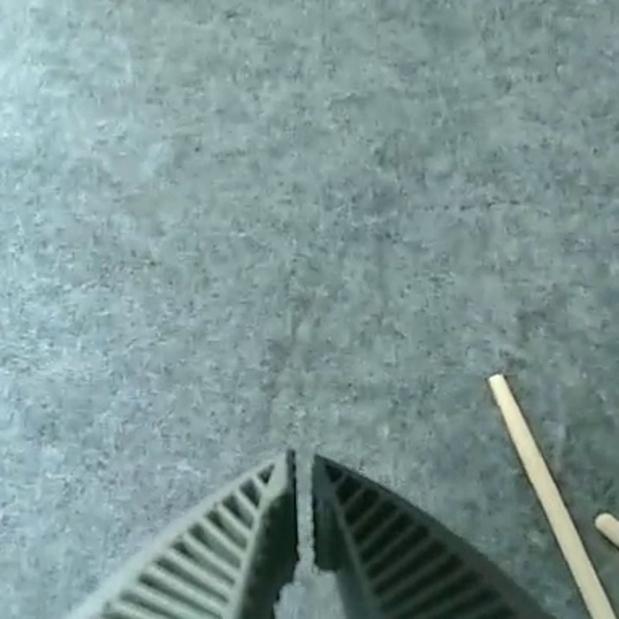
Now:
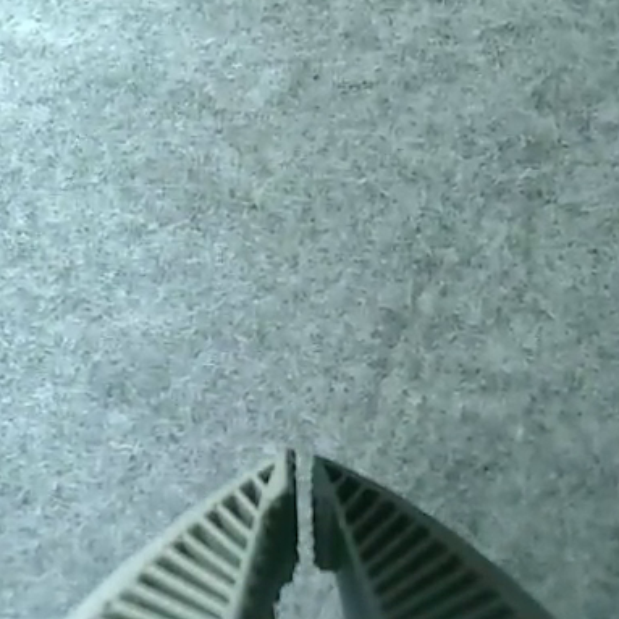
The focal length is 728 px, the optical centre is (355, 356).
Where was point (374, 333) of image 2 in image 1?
[262, 362]
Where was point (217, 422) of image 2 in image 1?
[137, 448]
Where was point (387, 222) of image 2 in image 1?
[265, 268]
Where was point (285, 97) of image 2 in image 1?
[171, 168]
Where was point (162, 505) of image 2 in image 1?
[96, 521]
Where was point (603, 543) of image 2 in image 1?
[456, 512]
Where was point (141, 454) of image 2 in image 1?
[74, 481]
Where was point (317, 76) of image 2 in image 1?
[197, 148]
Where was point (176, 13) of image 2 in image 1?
[71, 100]
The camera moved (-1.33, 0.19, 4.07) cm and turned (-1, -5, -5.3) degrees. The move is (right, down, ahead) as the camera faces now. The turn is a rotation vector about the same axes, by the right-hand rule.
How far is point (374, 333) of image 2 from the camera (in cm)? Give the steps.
Match in image 1: (262, 362)
Lens distortion: small
With the camera's turn undone = (262, 362) rotated by (1, 5, 5.3) degrees = (326, 344)
Disparity in x = 326 - 374 = -48 px
Pixels from centre = 326 - 355 = -29 px
Depth = (focal length * move right - pixels from centre * move ahead) / disparity = (728 * (-1.33) - (-29) * 4.07) / (-48) = (-968.24 - (-118.03)) / (-48) = -850.21 / (-48) = 17.7 cm
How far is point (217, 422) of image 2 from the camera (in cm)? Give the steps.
Match in image 1: (137, 448)
Lens distortion: small
With the camera's turn undone = (137, 448) rotated by (1, 5, 5.3) degrees = (198, 416)
Disparity in x = 198 - 217 = -19 px
Pixels from centre = 198 - 355 = -157 px
Depth = (focal length * move right - pixels from centre * move ahead) / disparity = (728 * (-1.33) - (-157) * 4.07) / (-19) = (-968.24 - (-638.99)) / (-19) = -329.25 / (-19) = 17.3 cm
